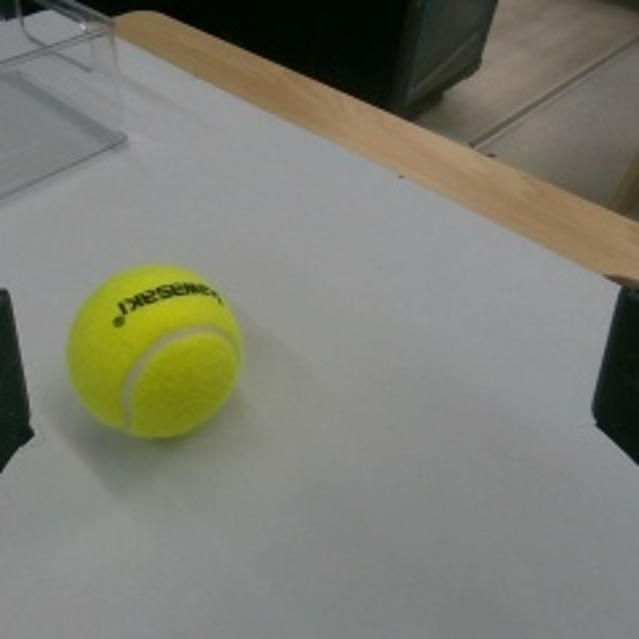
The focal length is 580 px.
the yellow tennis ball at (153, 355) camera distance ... 20 centimeters
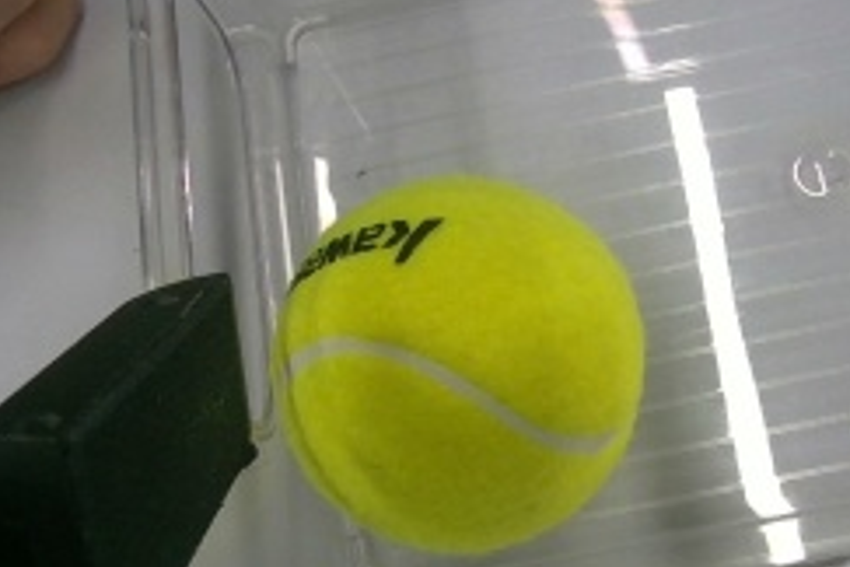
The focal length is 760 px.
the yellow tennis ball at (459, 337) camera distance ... 11 centimeters
